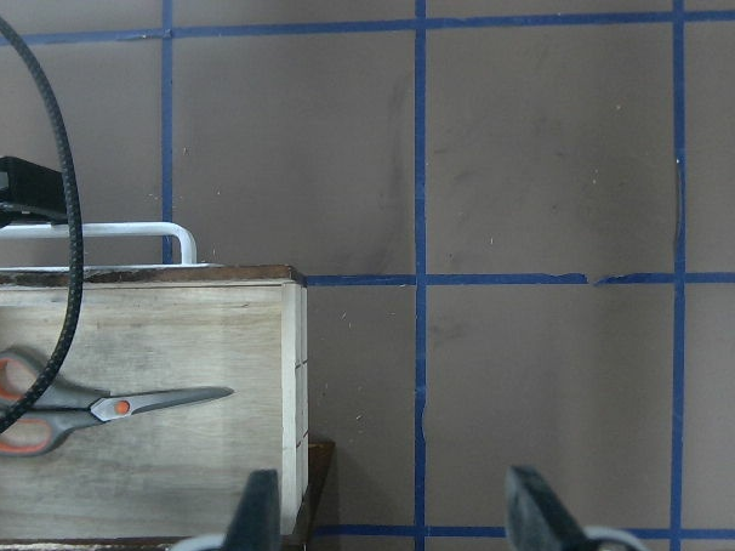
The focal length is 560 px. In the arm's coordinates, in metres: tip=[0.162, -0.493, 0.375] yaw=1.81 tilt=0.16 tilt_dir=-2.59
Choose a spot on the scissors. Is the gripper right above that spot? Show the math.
Scissors: at (68, 407)
Spot straight below the gripper: (385, 370)
Gap right in the image ≈ -0.240 m
Gap up in the image ≈ -0.012 m
Image right, in the arm's axes = (cos(yaw), sin(yaw)) = (cos(1.81), sin(1.81)) = (-0.237, 0.972)
Image up, in the arm's axes = (-sin(yaw), cos(yaw)) = (-0.972, -0.237)
Move = gap right * image right + gap up * image up = -0.240 * (-0.237, 0.972) + (-0.012) * (-0.972, -0.237) = (0.069, -0.230) m
Goal = tip + move = (0.162, -0.493) + (0.069, -0.230) = (0.231, -0.723) m
Distance to move = sqrt(0.069^2 + (-0.230)^2) = 0.240 m
Lined up (within 0.02 m)? 0.240 >= 0.02, so no
